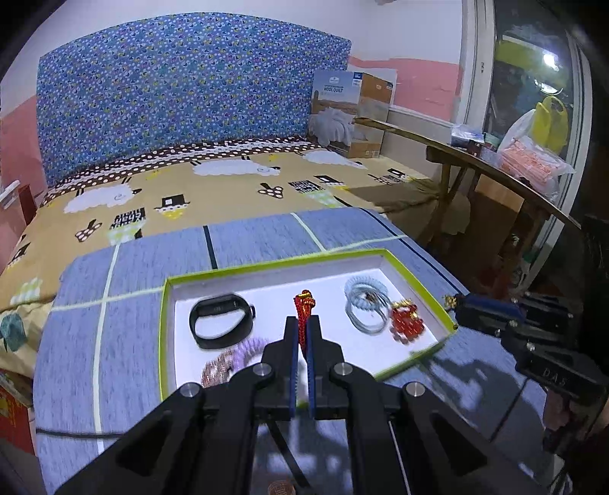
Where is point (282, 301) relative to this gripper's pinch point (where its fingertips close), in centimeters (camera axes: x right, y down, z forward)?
(-2.0, 0.9, 12.8)

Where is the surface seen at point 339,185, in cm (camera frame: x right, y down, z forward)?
(13.9, -27.5, 80.3)

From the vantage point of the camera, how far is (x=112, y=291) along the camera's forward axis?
22.7cm

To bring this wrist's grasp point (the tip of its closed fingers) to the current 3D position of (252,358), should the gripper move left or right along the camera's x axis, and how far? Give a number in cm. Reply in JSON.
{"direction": "left", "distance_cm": 4.0}

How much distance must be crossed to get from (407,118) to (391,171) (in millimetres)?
462

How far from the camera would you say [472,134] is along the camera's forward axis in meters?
0.605

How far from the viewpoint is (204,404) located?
64 mm

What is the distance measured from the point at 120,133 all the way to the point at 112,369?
4.119ft

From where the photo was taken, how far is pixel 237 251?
1.052ft

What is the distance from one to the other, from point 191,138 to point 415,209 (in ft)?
3.829

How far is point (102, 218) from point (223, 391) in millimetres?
689

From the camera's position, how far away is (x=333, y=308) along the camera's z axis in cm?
25.7

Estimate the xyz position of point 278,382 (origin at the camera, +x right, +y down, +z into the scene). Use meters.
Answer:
(-0.008, 0.043, 0.076)

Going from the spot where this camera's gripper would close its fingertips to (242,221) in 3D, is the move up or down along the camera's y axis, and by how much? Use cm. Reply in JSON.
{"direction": "up", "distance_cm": 10.3}

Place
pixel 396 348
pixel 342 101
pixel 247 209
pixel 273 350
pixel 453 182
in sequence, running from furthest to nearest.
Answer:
pixel 342 101
pixel 453 182
pixel 247 209
pixel 396 348
pixel 273 350

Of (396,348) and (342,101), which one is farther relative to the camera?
(342,101)

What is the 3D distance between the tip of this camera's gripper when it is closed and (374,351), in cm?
12.5

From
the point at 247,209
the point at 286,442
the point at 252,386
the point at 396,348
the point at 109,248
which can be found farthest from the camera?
the point at 247,209

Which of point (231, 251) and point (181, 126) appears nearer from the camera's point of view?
point (231, 251)

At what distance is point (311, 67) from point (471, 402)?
1.677 m

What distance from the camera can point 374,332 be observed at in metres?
0.234

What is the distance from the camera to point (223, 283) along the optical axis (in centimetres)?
24.7

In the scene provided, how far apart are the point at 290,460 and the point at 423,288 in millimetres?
231

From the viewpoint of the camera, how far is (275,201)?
2.074ft

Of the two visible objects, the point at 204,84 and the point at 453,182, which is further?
the point at 204,84

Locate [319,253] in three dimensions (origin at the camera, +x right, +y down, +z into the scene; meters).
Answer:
(0.027, -0.013, 0.339)

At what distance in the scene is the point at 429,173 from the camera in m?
1.128
